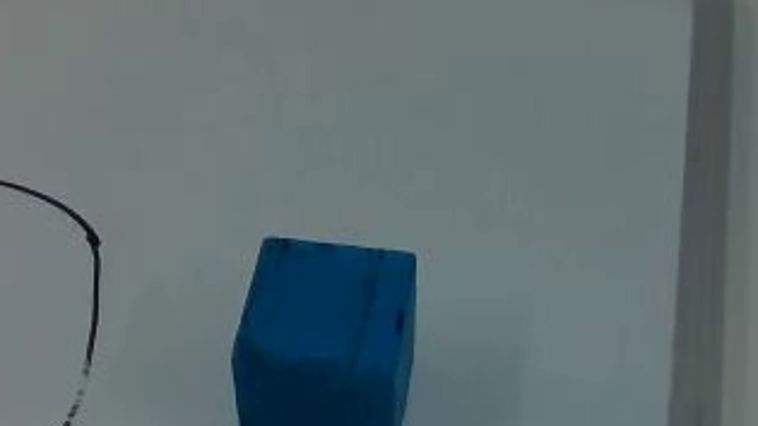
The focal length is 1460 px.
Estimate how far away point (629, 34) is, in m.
0.61
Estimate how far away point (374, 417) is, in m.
0.45
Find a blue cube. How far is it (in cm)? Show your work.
Location: (326, 335)
Edge pixels: (236, 341), (410, 362)
Span in the image = sqrt((410 - 236)^2 + (362 - 341)^2) = 175 px
True span ≈ 5.3 cm
Depth = focal length * true span / span in the image = 1460 * 5.3 / 175 = 44.2 cm
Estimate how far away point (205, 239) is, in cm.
53.5
